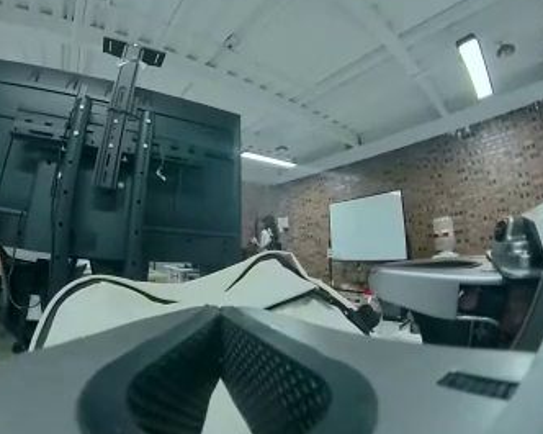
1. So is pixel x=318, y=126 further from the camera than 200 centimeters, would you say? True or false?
true
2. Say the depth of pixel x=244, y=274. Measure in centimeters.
Its depth is about 34.0 centimeters.
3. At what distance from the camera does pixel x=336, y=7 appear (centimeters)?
Its depth is about 182.0 centimeters.
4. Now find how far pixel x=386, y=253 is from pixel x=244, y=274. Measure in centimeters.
Around 372.0 centimeters.
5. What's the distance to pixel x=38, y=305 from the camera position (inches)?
About 42.0 inches from the camera.
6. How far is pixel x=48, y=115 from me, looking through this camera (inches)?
Maybe 22.3 inches.
